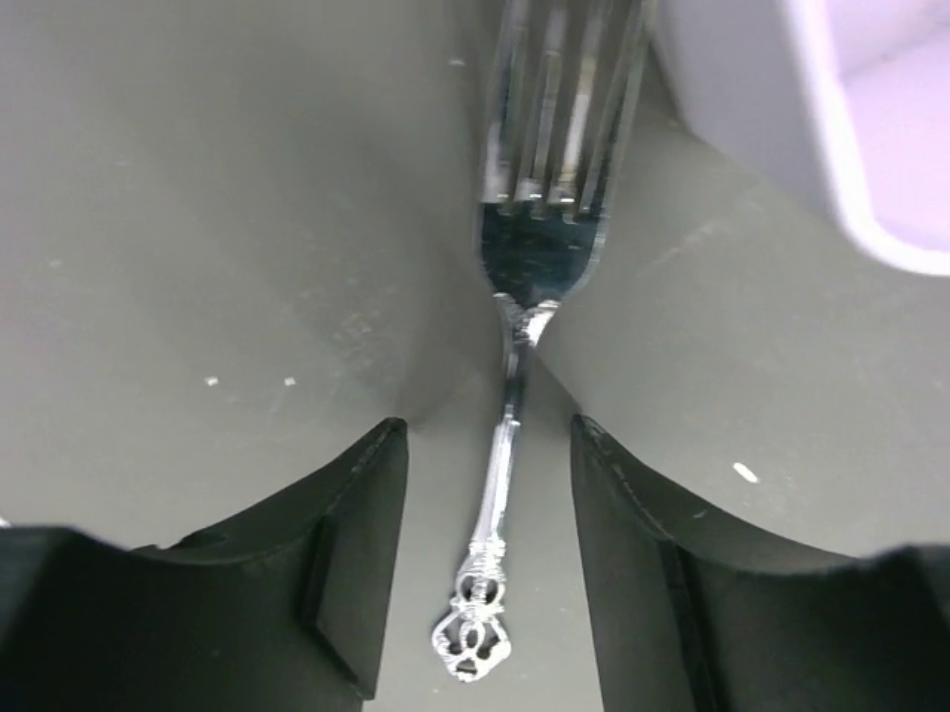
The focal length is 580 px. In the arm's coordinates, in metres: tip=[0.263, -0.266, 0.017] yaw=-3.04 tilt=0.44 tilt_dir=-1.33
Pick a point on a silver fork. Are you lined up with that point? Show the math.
Silver fork: at (509, 402)
Spot straight below the gripper: (486, 429)
Gap right in the picture ≈ 0.006 m
Gap up in the picture ≈ 0.008 m
Picture right, in the arm's axes = (cos(yaw), sin(yaw)) = (cos(-3.04), sin(-3.04)) = (-0.995, -0.101)
Picture up, in the arm's axes = (-sin(yaw), cos(yaw)) = (0.101, -0.995)
Move = gap right * picture right + gap up * picture up = 0.006 * (-0.995, -0.101) + 0.008 * (0.101, -0.995) = (-0.005, -0.009) m
Target = tip + move = (0.263, -0.266) + (-0.005, -0.009) = (0.258, -0.275) m
Length of the move = sqrt((-0.005)^2 + (-0.009)^2) = 0.010 m
Lined up (within 0.02 m)? 0.010 < 0.02, so yes
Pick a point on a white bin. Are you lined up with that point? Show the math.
White bin: at (875, 135)
Spot straight below the gripper: (486, 429)
Gap right in the picture ≈ 0.075 m
Gap up in the picture ≈ 0.072 m
Picture right, in the arm's axes = (cos(yaw), sin(yaw)) = (cos(-3.04), sin(-3.04)) = (-0.995, -0.101)
Picture up, in the arm's axes = (-sin(yaw), cos(yaw)) = (0.101, -0.995)
Move = gap right * picture right + gap up * picture up = 0.075 * (-0.995, -0.101) + 0.072 * (0.101, -0.995) = (-0.067, -0.079) m
Target = tip + move = (0.263, -0.266) + (-0.067, -0.079) = (0.196, -0.345) m
Length of the move = sqrt((-0.067)^2 + (-0.079)^2) = 0.104 m
Lined up (within 0.02 m)? 0.104 >= 0.02, so no
